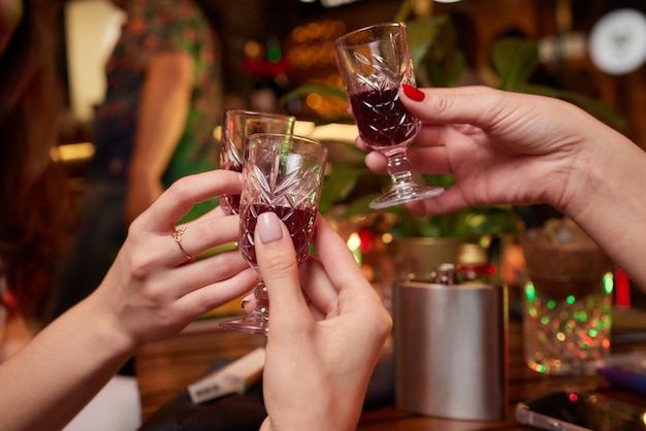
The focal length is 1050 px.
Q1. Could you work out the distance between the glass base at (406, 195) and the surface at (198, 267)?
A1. 14.1 cm

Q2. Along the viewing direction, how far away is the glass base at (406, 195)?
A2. 63.2 cm

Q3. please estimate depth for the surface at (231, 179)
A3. 56.1 cm

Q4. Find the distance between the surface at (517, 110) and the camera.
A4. 59.7 cm

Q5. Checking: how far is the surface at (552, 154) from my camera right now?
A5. 62.4 cm

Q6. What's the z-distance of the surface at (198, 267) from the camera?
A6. 56.4 cm

